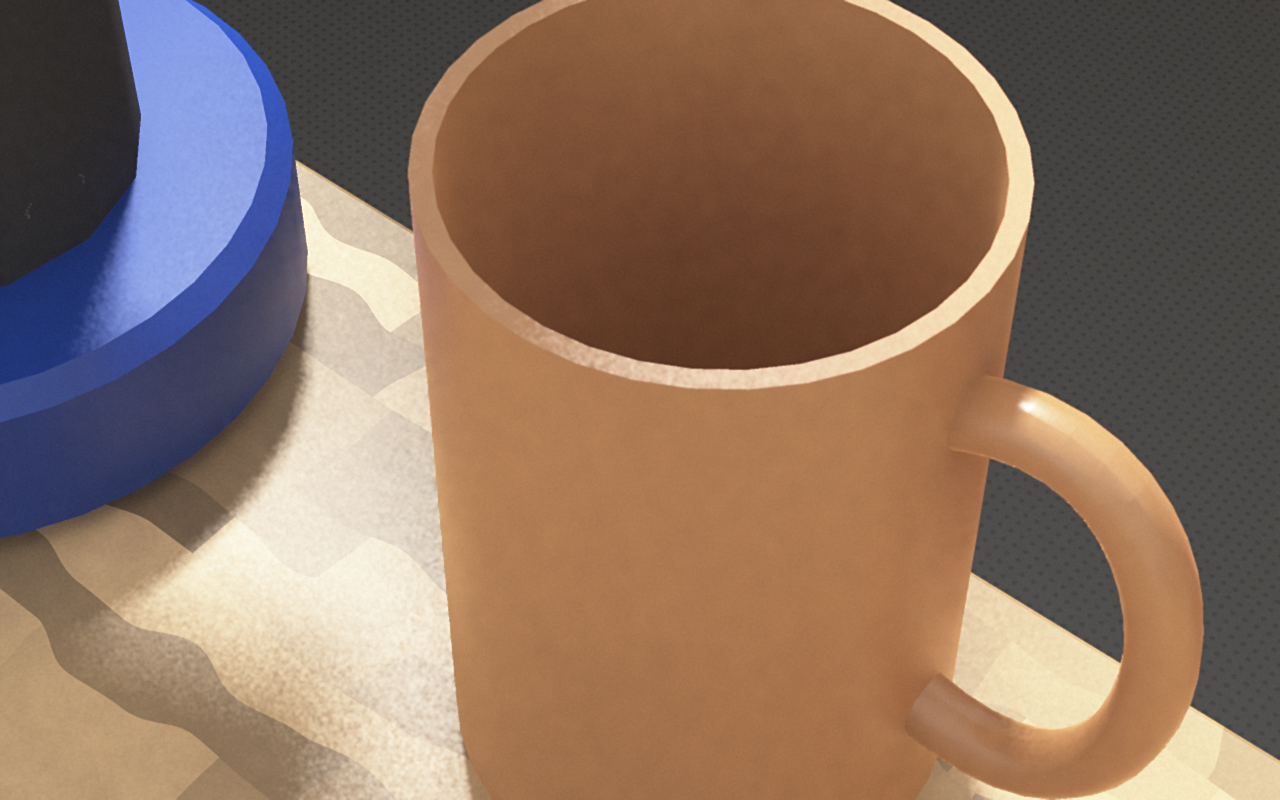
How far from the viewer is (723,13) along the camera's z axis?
1.095 feet

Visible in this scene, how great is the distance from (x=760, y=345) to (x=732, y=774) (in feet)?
0.244

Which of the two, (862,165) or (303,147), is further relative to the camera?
(303,147)

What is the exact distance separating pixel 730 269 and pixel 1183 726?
0.334ft

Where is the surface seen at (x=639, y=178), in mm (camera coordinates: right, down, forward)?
(0, -32, 355)

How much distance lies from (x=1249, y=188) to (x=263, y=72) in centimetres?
147.0

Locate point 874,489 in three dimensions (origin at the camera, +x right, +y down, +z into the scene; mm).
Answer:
(29, 11, 300)

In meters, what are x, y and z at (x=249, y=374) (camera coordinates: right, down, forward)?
(-0.067, -0.004, 0.420)

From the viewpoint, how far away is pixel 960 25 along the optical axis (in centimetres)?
193.7

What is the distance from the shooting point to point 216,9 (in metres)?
1.948

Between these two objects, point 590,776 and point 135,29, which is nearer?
point 590,776

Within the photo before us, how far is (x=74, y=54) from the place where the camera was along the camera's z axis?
15.17 inches

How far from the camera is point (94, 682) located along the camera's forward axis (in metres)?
0.389

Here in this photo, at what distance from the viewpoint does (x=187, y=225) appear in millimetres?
409

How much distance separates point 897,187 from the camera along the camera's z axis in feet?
1.125

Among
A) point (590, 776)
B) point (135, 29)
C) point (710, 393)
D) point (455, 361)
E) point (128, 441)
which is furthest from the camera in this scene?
point (135, 29)

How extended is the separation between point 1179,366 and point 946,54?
1411mm

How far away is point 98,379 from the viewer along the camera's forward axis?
390mm

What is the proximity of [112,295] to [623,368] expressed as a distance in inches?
5.66

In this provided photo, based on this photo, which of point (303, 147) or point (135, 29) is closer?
point (135, 29)

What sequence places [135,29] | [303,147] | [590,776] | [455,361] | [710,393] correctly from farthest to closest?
[303,147] → [135,29] → [590,776] → [455,361] → [710,393]

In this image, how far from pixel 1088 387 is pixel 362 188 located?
1.804 feet

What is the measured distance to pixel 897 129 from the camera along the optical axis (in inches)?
13.22
